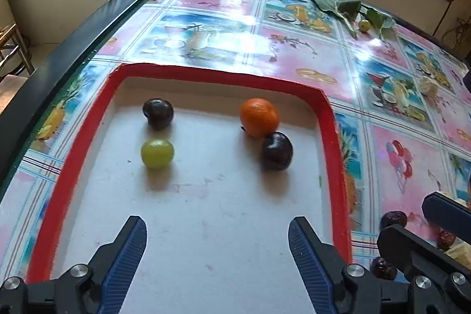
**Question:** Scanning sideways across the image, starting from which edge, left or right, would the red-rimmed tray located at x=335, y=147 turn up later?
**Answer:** left

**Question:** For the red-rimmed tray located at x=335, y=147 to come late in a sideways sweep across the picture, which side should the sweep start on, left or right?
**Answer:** left

